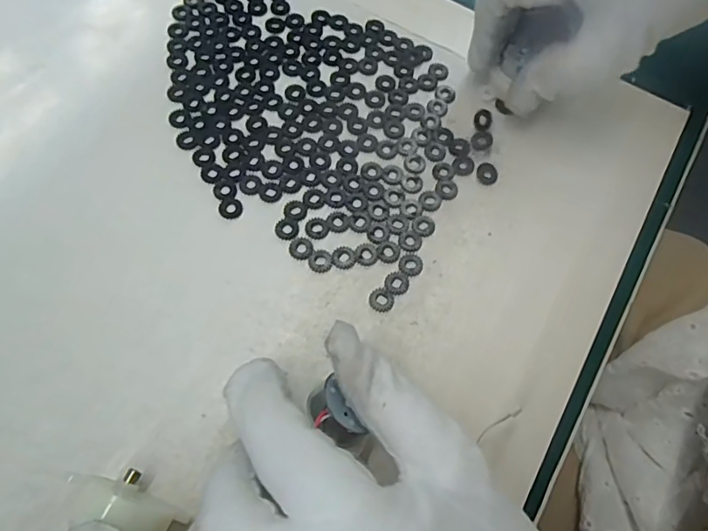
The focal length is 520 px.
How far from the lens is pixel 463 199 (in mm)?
248

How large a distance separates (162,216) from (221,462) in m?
0.12

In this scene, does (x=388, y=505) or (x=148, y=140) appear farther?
(x=148, y=140)

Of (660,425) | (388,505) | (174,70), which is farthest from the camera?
(660,425)

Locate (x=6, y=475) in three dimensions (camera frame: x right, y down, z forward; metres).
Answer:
(-0.127, 0.077, 0.198)

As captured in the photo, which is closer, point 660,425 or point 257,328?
point 257,328

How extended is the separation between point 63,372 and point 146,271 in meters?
0.05

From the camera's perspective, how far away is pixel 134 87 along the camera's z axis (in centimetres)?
26.7

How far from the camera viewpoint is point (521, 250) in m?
0.24

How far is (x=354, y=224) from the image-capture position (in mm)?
242

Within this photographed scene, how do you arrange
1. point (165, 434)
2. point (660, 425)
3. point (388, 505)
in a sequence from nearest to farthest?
point (388, 505), point (165, 434), point (660, 425)

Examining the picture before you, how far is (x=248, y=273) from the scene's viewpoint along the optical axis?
0.760 ft

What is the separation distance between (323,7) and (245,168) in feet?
0.36

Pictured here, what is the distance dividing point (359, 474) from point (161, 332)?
0.11 meters

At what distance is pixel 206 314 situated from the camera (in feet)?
0.74

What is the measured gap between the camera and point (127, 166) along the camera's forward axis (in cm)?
24.8

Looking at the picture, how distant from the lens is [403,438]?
167 mm

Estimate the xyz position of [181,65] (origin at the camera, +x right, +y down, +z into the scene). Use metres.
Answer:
(-0.089, -0.104, 0.275)

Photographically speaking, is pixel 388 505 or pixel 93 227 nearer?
pixel 388 505

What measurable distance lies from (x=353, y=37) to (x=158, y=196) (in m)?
0.14

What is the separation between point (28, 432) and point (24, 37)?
0.20 m

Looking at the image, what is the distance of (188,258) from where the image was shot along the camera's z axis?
0.23m

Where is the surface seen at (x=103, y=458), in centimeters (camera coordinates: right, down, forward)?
(-9.4, 7.2, 20.0)
